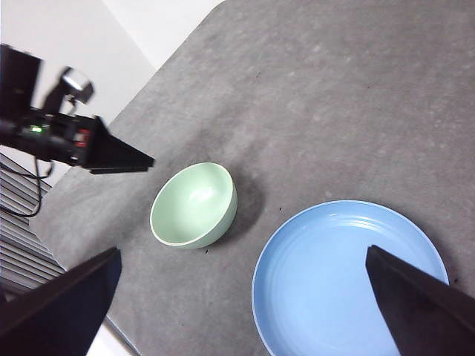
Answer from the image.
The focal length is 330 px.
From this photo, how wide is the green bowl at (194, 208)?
approx. 0.134 metres
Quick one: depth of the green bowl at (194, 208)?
approx. 0.533 metres
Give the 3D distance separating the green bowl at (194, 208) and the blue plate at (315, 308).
approx. 0.248 metres
